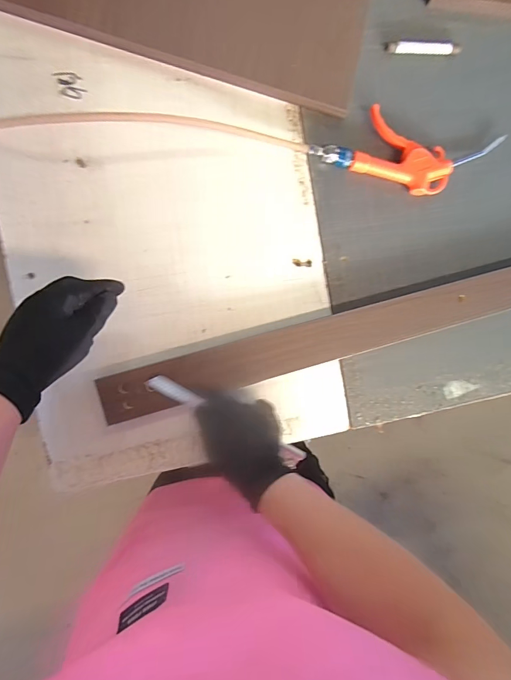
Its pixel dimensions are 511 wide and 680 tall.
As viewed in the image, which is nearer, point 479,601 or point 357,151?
point 357,151

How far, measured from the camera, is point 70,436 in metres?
0.45

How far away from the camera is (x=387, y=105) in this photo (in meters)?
0.51

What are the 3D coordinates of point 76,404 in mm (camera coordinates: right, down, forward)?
(-218, 78, 445)

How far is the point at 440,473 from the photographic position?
1.25 meters

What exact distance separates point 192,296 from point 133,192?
14.9 cm

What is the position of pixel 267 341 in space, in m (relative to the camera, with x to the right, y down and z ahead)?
(0.016, 0.002, 0.485)

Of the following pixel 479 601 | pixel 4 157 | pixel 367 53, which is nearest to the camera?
pixel 4 157

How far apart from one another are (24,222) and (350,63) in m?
0.46

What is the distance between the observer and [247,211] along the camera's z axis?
0.48 metres

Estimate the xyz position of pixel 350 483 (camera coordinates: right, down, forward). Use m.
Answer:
(0.314, 0.474, 1.192)

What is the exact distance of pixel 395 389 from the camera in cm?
51.7

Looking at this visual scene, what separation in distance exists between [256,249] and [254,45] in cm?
25.1

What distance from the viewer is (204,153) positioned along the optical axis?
1.517ft

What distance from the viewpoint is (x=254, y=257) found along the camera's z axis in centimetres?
48.4

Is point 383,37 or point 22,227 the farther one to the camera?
point 383,37

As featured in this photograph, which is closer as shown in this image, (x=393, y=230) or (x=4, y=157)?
(x=4, y=157)

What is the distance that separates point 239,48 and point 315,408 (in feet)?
1.55

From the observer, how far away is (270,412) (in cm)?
45.6

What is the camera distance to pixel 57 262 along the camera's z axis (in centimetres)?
45.1

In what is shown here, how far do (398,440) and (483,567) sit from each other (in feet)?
1.70

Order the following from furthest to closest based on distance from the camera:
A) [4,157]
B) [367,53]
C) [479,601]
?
[479,601] → [367,53] → [4,157]

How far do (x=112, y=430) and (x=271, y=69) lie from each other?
0.50 meters
